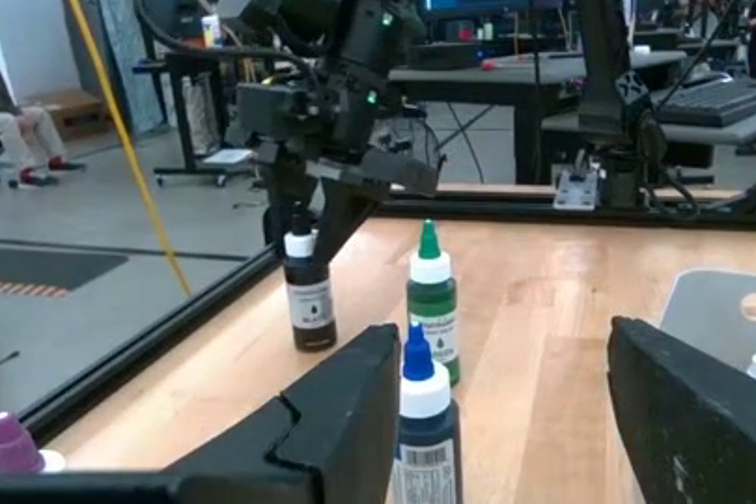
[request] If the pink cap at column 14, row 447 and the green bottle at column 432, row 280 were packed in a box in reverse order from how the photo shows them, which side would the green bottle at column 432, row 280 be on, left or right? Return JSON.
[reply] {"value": "left"}
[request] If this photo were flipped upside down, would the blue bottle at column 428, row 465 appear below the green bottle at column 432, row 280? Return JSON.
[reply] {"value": "no"}
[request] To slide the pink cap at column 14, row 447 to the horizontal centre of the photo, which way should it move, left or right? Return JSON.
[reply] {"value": "right"}
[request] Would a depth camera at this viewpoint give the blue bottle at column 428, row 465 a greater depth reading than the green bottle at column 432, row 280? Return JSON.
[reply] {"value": "no"}
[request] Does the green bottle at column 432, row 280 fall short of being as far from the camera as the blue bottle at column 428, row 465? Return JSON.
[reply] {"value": "no"}
